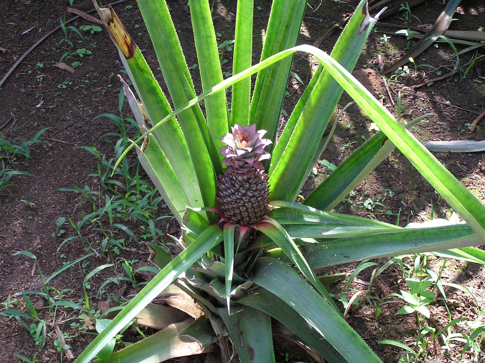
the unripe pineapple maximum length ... 0.16 metres
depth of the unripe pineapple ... 0.81 metres
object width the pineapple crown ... 0.08 metres
